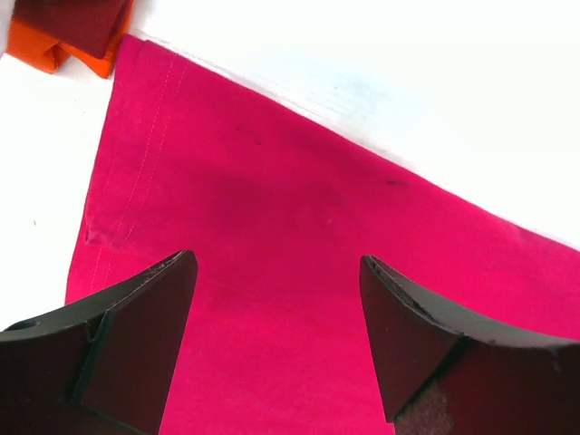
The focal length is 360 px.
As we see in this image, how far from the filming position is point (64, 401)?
0.217 feet

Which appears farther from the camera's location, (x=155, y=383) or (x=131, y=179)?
(x=131, y=179)

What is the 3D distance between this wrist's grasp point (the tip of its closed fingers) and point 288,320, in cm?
9.7

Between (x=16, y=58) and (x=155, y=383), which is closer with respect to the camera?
(x=155, y=383)

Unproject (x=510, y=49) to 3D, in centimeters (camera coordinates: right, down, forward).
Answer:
(12.5, -9.6, 19.7)

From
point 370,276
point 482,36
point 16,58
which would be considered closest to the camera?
point 370,276

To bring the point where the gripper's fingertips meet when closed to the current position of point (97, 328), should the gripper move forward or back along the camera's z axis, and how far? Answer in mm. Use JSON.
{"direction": "back", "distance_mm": 73}

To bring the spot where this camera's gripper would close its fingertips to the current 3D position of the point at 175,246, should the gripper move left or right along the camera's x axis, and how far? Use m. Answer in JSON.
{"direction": "left", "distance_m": 0.061}

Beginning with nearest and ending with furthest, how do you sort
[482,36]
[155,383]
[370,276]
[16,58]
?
[155,383], [370,276], [16,58], [482,36]

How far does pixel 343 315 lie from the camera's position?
0.235 meters

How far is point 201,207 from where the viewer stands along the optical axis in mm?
203

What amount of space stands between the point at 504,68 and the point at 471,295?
143mm

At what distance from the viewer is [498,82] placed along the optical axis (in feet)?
0.663

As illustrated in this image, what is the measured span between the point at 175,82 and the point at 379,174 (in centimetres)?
12.2

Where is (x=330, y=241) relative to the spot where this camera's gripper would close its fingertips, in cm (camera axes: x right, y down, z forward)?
(3.1, -0.5, 6.9)

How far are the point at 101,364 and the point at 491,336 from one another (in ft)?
0.266

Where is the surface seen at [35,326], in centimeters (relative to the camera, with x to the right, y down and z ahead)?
(-5.3, 2.2, 7.3)

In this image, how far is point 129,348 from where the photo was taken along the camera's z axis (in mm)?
91

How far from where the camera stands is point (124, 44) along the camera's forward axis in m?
0.175

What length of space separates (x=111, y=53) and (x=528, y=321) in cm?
30.9

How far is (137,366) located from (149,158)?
0.126 m

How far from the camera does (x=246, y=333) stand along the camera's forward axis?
0.234 meters

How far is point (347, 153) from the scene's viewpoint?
7.92 inches

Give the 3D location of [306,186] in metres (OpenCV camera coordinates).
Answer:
(0.011, -0.020, 0.206)

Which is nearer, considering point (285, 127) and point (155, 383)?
point (155, 383)

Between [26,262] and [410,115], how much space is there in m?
0.237

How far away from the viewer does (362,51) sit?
189mm
